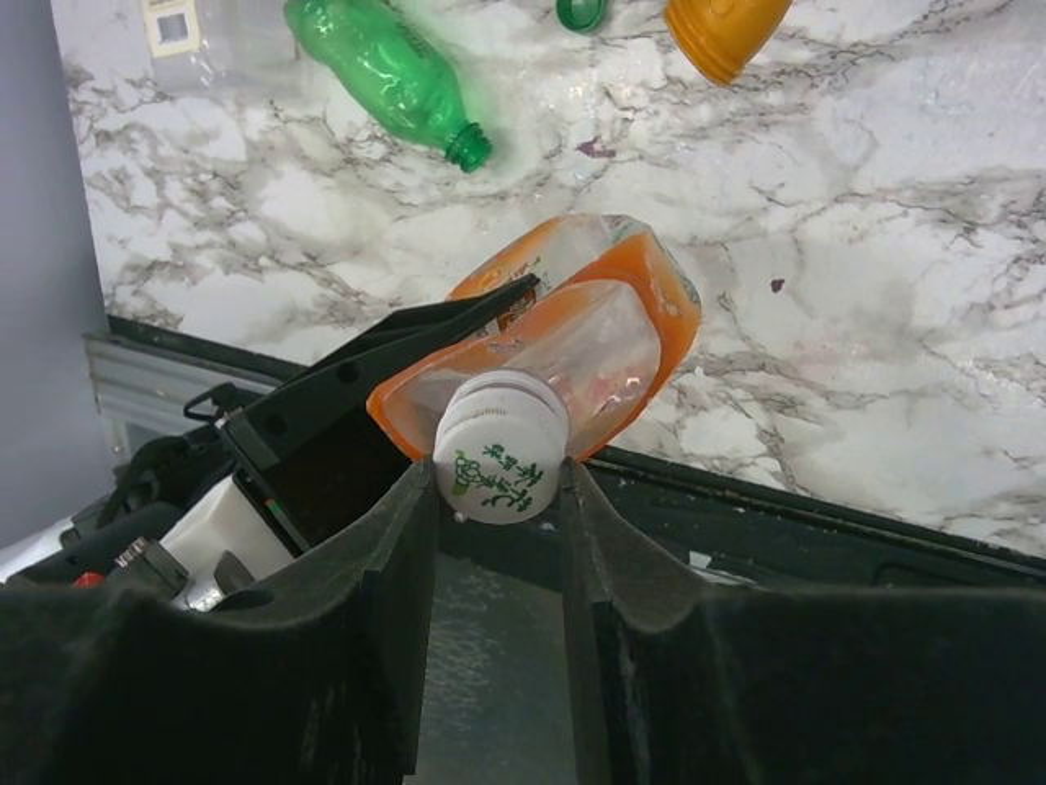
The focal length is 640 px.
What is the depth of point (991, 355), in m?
0.372
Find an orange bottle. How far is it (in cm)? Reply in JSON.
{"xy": [721, 33], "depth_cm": 12.0}
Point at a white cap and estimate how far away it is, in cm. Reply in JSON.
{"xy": [502, 432], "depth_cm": 13.8}
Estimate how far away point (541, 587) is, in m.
0.561
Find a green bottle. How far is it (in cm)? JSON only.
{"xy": [401, 80], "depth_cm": 40.4}
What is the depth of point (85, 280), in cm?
68.5
